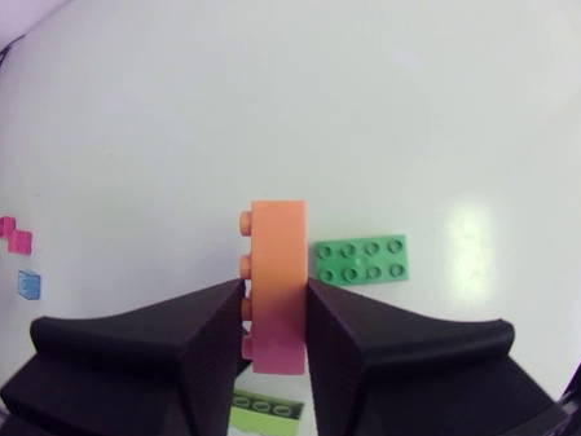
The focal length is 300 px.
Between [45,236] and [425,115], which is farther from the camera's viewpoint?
[45,236]

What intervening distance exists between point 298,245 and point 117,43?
0.394 m

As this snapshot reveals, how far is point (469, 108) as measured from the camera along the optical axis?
0.693 ft

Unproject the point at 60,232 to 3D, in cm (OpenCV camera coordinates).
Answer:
(-26.7, 1.9, 26.7)

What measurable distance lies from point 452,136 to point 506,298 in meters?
0.139

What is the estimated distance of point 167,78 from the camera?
27.1 centimetres

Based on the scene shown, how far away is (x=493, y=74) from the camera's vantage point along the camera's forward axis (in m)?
0.211

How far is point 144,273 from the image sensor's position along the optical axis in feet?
0.780

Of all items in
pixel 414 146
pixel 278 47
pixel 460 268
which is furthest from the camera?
pixel 278 47

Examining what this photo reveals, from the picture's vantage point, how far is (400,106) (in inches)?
8.75

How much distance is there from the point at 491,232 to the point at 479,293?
0.158ft

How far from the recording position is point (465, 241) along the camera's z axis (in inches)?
7.76

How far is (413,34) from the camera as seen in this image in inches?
9.09

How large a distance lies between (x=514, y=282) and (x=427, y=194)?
0.350ft

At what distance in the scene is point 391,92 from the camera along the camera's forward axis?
225mm

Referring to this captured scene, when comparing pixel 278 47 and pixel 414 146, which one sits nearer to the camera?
pixel 414 146

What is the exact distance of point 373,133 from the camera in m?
0.223

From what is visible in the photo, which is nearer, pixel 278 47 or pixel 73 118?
pixel 278 47

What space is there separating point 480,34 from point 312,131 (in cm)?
22.4

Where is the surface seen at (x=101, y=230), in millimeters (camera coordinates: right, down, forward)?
(-190, 15, 254)

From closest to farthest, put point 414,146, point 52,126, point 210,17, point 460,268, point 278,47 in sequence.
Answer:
1. point 460,268
2. point 414,146
3. point 278,47
4. point 210,17
5. point 52,126

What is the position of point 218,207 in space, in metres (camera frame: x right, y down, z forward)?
(-0.059, -0.008, 0.235)

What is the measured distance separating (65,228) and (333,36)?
35.5cm
